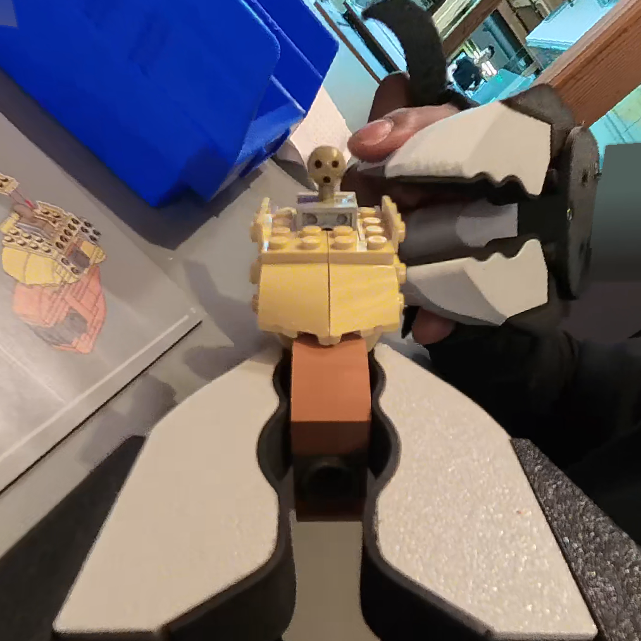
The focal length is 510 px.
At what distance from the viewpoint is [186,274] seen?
0.261 m

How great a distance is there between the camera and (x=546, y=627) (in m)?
0.057

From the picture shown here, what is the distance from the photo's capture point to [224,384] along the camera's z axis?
0.108 m

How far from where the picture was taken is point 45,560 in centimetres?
6.7

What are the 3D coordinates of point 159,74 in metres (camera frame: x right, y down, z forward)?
(-0.070, -0.103, 0.243)

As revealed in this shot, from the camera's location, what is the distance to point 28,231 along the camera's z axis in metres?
0.200

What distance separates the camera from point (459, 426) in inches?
3.70

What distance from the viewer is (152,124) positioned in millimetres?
255

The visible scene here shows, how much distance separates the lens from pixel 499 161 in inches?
6.92

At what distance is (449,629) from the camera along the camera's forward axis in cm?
5.9
